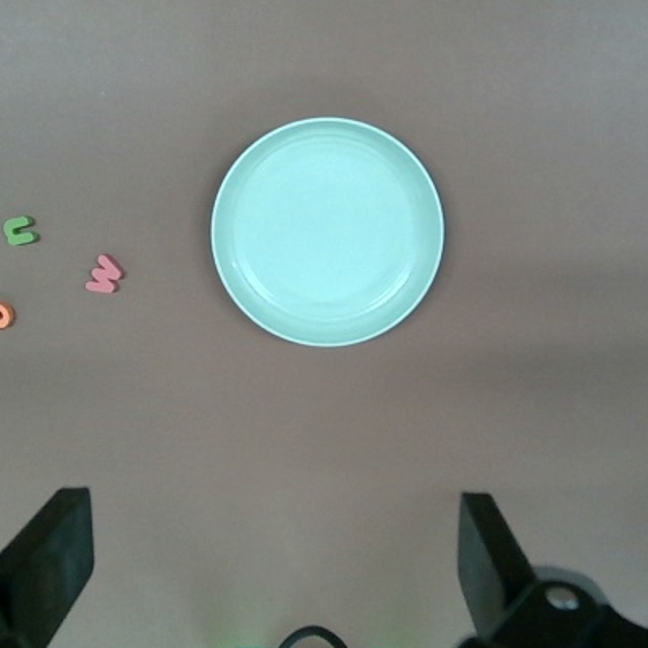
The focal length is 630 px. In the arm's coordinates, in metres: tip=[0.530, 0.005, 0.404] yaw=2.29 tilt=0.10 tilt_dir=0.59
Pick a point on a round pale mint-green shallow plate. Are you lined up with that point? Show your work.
Round pale mint-green shallow plate: pixel (327, 223)
Spot straight below the gripper: (311, 249)
Error right in the image: about 0.015 m
Error up in the image: about 0.023 m
Image right, in the arm's axes = (cos(yaw), sin(yaw)) = (cos(2.29), sin(2.29)) = (-0.659, 0.752)
Image up, in the arm's axes = (-sin(yaw), cos(yaw)) = (-0.752, -0.659)
Move = error right * image right + error up * image up = 0.015 * (-0.659, 0.752) + 0.023 * (-0.752, -0.659) = (-0.027, -0.004) m
Target = tip + move = (0.530, 0.005) + (-0.027, -0.004) = (0.503, 0.001) m
Length of the move = sqrt((-0.027)^2 + (-0.004)^2) = 0.027 m
Lined up (within 0.02 m)? 0.027 >= 0.02, so no
